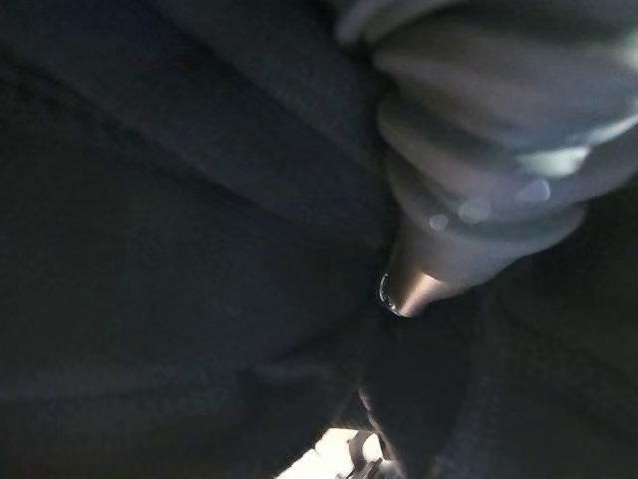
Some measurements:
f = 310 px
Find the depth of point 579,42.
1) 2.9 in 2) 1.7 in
2
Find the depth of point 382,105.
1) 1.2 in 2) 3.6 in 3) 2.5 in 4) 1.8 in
3
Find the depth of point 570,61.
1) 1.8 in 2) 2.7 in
1
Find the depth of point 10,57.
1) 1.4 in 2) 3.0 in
2
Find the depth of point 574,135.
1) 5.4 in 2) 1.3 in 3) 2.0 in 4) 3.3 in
3
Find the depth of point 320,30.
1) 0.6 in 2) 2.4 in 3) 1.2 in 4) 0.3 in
2
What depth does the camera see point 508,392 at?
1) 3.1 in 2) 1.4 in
1
